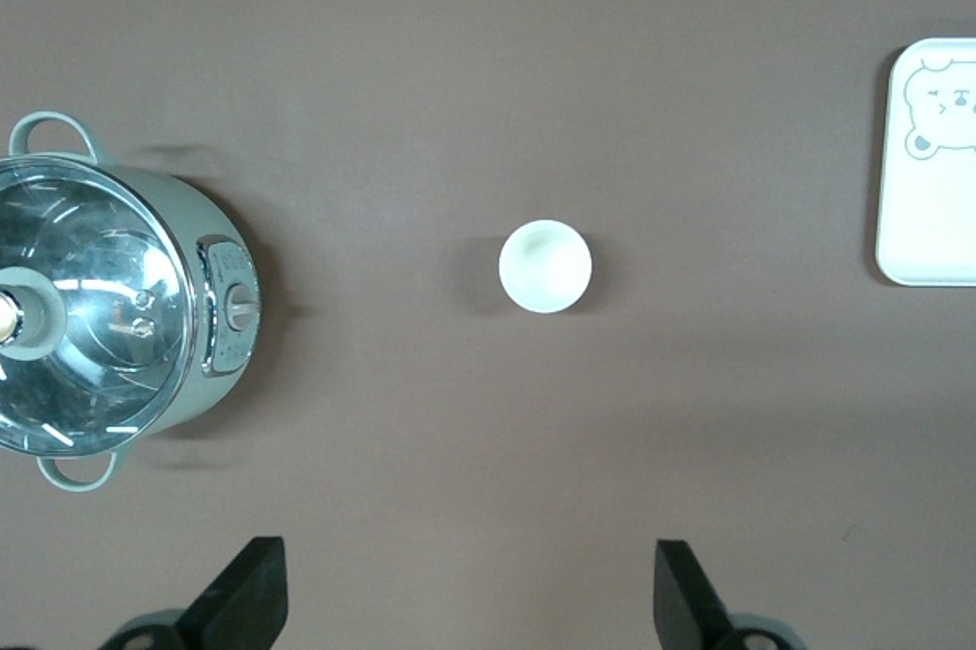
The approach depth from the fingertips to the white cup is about 37.1 cm.
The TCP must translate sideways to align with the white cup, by 4.0 cm to the right.
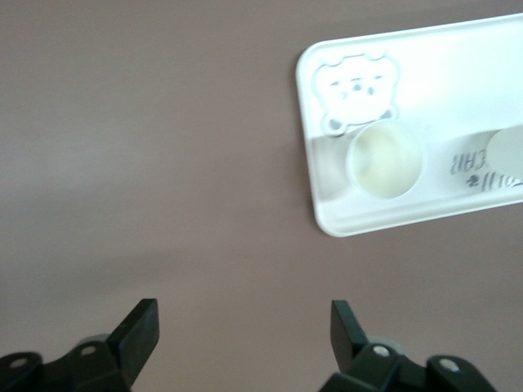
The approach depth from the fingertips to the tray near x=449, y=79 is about 22.0 cm.
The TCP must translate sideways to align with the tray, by 22.7 cm to the right.
